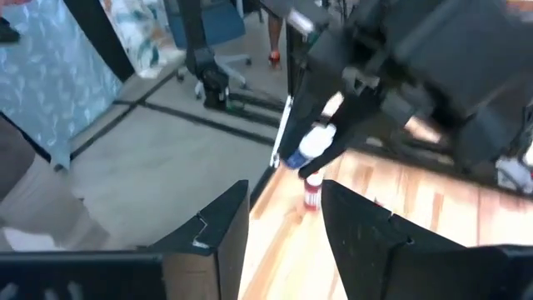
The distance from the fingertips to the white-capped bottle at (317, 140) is 8 cm.
